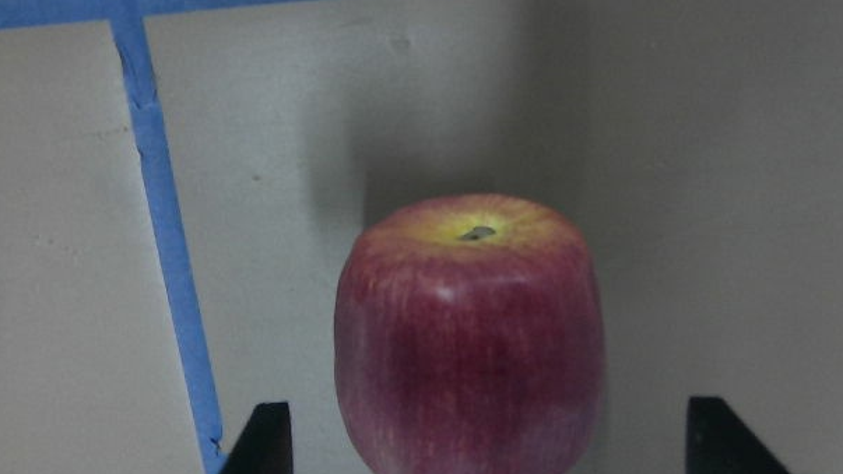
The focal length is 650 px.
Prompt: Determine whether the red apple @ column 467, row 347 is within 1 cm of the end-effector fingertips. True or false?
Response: false

